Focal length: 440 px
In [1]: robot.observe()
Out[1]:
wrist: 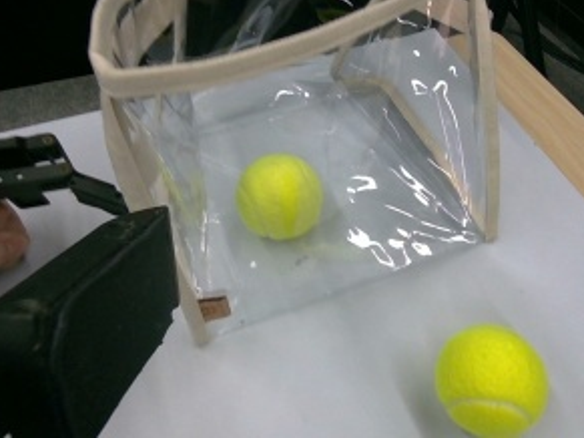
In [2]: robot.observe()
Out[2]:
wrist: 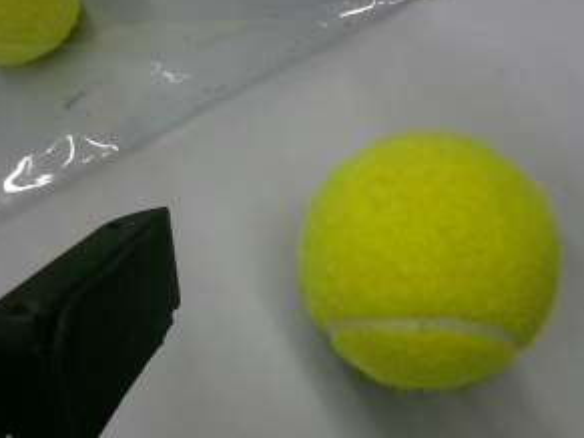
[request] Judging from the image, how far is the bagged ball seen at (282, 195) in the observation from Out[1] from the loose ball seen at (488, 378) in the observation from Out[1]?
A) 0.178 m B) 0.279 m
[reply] A)
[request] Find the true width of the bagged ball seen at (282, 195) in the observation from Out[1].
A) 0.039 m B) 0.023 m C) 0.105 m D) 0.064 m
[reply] D)
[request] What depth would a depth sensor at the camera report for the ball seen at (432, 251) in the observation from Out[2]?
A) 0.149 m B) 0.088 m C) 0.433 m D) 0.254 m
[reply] B)
